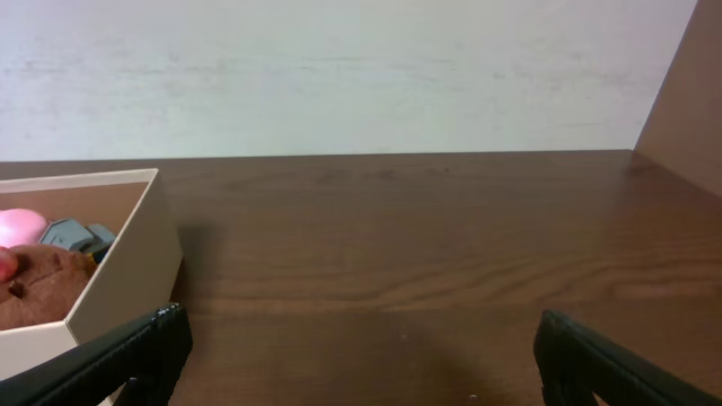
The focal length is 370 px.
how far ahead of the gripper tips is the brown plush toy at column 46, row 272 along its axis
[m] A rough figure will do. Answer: 0.11 meters
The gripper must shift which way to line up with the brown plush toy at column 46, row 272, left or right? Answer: left
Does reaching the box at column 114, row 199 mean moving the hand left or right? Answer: left
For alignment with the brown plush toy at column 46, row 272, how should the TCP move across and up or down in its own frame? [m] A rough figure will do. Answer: 0.19 meters left, 0.06 meters down
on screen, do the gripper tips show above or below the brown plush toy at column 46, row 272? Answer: below
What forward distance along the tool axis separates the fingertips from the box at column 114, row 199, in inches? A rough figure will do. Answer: 9 inches
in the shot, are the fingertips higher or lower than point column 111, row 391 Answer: higher
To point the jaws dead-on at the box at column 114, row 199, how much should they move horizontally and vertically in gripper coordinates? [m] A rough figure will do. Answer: 0.22 meters left, 0.06 meters down
